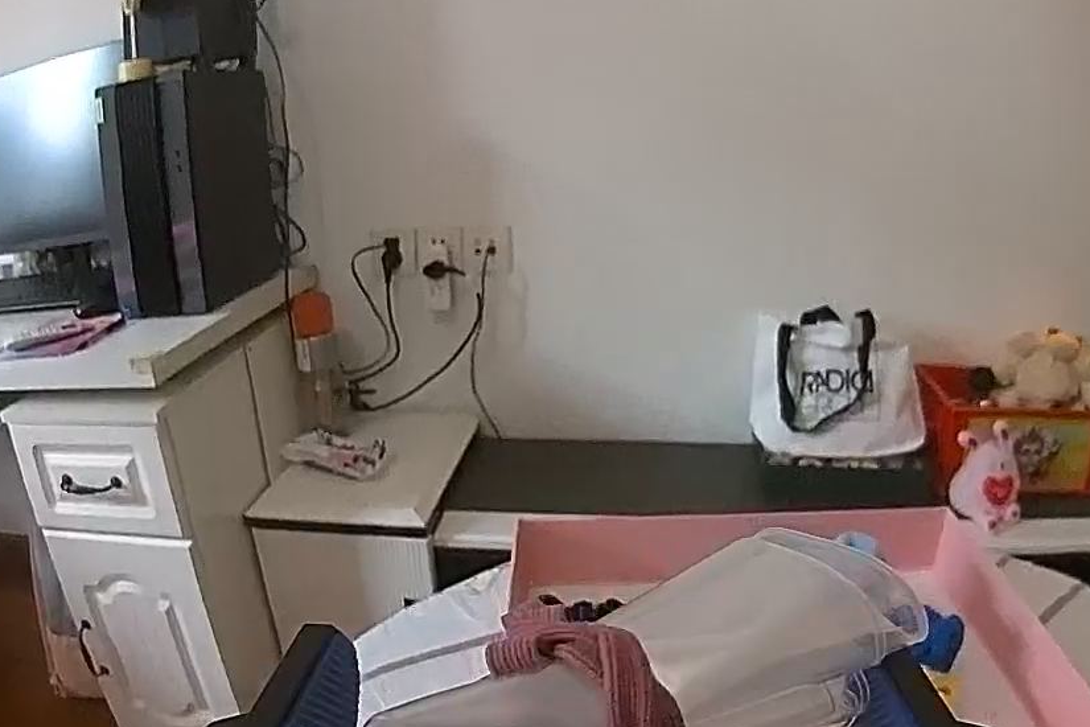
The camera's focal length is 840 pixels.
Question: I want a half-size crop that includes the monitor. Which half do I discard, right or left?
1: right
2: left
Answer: 1

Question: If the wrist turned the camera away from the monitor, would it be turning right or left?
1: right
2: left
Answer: 1

